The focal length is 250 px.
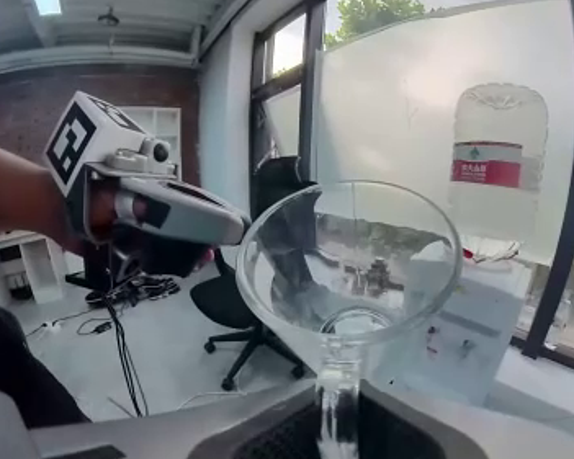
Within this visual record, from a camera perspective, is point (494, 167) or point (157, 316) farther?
point (157, 316)

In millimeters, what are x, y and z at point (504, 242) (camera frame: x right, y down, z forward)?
(518, 19, 447)

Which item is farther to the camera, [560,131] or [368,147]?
[368,147]

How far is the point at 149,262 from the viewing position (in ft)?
0.775

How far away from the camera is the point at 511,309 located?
1.256 feet

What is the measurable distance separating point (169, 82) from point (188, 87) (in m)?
0.261

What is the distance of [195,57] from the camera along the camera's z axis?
2.939 m

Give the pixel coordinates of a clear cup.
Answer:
[349, 252]

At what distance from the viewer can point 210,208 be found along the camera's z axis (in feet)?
0.618

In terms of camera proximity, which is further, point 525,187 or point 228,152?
point 228,152

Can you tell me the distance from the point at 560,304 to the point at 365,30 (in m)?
1.942

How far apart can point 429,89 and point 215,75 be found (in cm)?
250.6

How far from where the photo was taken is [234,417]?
0.066 m

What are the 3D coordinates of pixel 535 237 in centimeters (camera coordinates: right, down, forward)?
(101.5, 0.5, 69.7)

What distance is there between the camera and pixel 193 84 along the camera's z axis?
124.48 inches

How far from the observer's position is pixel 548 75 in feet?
1.916

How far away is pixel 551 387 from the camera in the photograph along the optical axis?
455 millimetres

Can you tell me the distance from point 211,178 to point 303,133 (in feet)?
5.123
